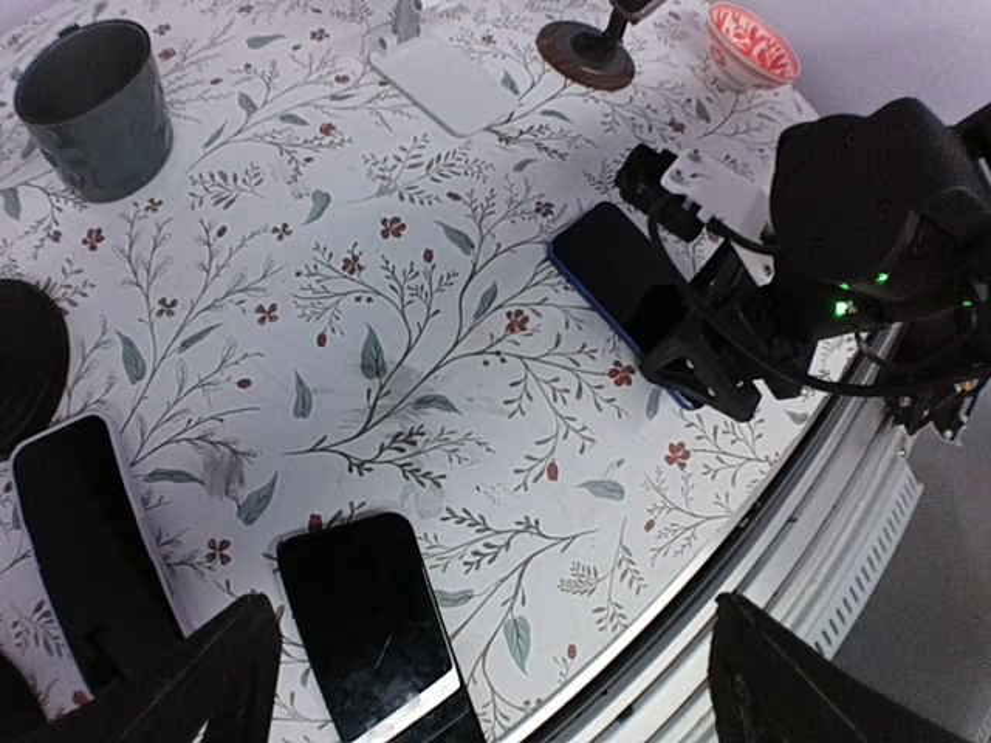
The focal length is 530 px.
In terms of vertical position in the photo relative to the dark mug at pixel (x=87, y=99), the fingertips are further down.
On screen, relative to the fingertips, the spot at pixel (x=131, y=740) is lower.
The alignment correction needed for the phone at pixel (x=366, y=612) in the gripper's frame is 0.063 m left and 0.127 m down.
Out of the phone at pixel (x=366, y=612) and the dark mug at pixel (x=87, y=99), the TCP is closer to the phone.
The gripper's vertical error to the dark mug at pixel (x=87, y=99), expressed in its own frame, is 0.138 m up.
